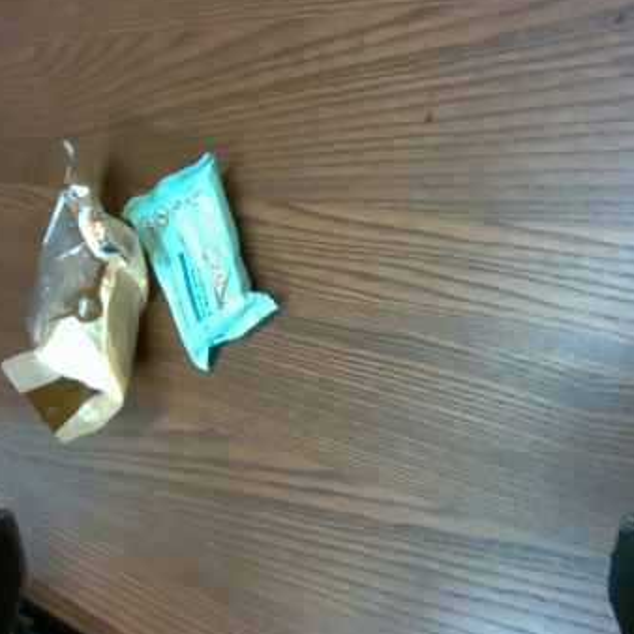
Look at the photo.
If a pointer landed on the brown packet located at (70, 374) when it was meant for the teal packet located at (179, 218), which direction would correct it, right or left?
right
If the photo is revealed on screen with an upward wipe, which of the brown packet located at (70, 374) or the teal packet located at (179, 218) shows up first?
the brown packet
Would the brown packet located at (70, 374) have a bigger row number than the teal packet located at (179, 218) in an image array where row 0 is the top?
yes
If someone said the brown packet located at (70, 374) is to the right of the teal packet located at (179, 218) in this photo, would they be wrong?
yes
